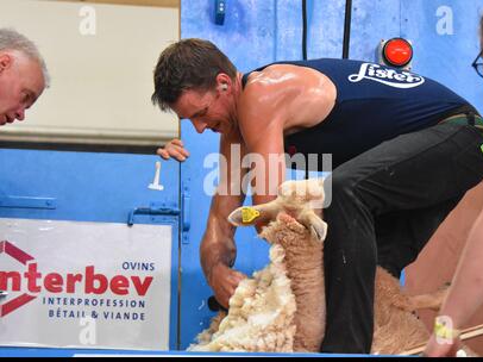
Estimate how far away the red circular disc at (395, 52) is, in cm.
493.8
